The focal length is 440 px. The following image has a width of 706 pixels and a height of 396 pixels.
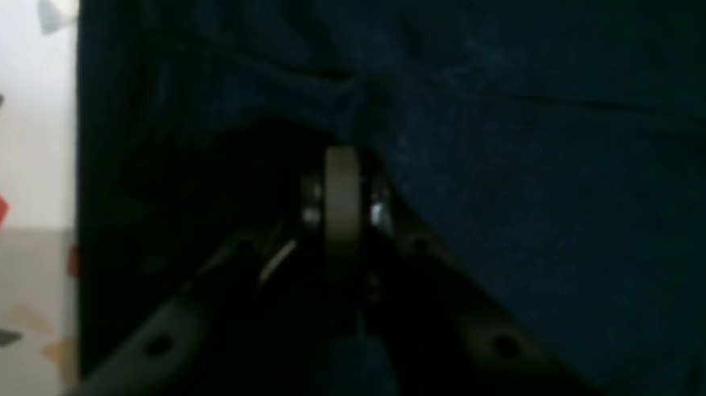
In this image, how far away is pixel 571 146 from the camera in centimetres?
14.3

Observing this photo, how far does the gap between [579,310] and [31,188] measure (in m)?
0.166

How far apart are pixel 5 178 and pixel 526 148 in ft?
0.470

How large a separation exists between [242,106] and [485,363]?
88mm

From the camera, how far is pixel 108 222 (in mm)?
107

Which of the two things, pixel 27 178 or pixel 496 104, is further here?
pixel 496 104

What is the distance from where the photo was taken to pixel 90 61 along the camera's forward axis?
0.333 feet

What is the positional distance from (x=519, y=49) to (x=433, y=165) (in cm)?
4.5

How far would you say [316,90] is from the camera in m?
0.122

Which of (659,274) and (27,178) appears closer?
(27,178)

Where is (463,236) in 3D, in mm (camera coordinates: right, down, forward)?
(35, 12, 140)

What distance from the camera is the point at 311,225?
96 mm

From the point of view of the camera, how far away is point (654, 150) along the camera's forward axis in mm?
148

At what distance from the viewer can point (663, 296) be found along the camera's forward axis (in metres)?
0.154

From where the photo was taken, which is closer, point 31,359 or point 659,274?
point 31,359

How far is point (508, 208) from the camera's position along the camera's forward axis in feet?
0.465

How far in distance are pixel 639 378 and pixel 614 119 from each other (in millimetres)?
92

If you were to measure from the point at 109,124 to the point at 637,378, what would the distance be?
0.188m

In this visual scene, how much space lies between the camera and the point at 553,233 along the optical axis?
14.5 cm

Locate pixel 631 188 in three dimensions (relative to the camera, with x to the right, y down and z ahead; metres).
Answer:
(0.092, -0.003, 0.147)

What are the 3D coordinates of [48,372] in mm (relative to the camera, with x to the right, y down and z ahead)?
(-73, 42, 101)
